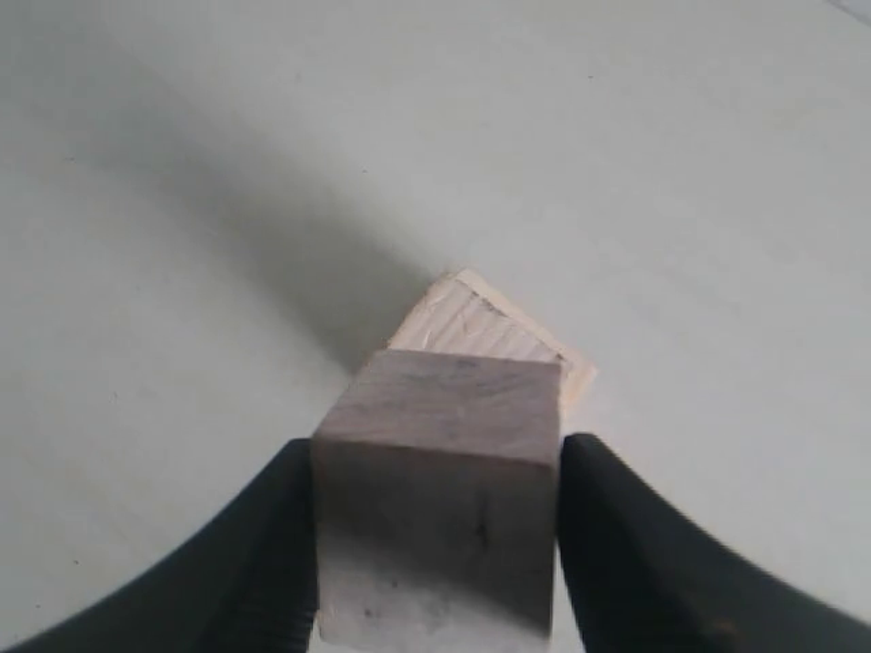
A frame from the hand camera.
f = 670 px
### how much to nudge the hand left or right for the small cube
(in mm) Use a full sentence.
Centering the tool tip on the small cube calls for a sideways translation of 1 mm to the left.

